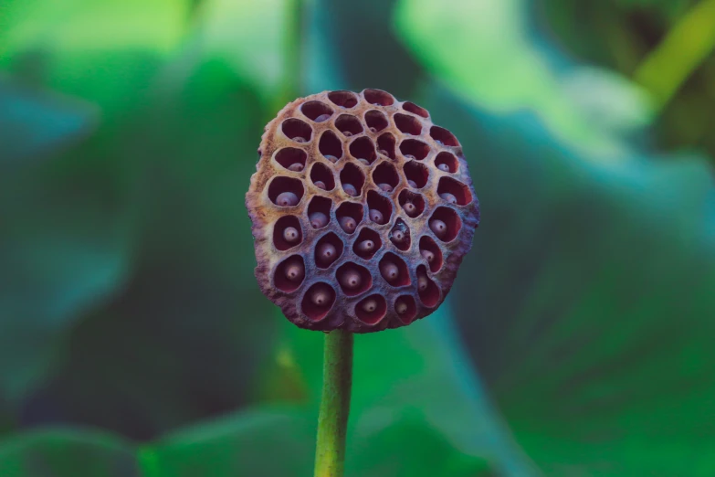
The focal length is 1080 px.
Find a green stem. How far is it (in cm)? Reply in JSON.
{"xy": [333, 405], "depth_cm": 46.6}
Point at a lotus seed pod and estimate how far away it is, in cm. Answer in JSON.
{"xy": [361, 212], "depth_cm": 44.6}
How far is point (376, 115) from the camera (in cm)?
47.3
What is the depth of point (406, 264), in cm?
44.5
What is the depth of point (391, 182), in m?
0.460
